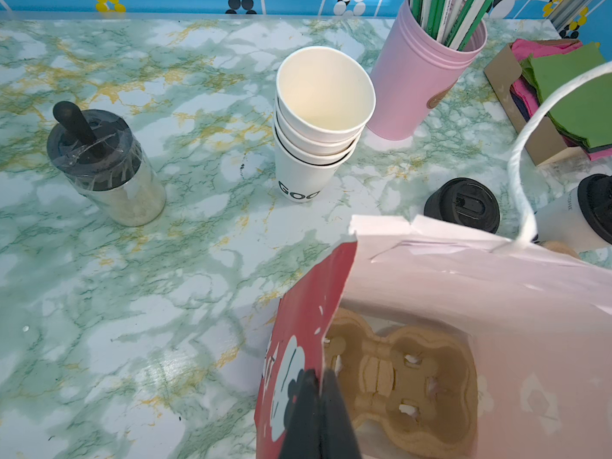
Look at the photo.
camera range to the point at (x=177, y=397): 29.8 cm
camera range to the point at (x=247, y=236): 35.9 cm
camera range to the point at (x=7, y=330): 29.0 cm
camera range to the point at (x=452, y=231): 10.9 cm
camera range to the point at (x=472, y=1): 25.5 cm
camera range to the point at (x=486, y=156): 47.4 cm
